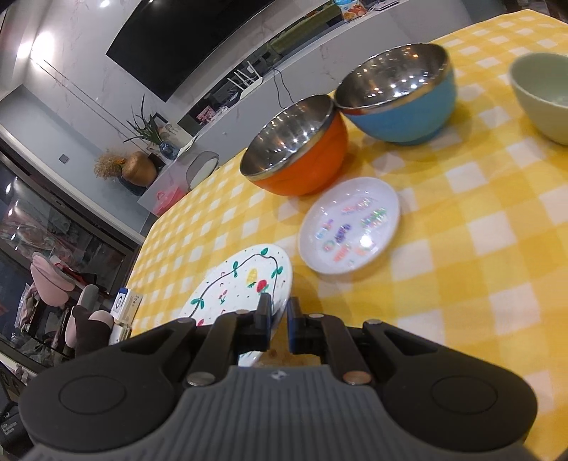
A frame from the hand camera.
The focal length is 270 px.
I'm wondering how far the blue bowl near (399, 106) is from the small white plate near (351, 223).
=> 4.1 in
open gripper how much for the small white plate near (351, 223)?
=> 3.7 in
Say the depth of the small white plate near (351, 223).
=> 8.5 in
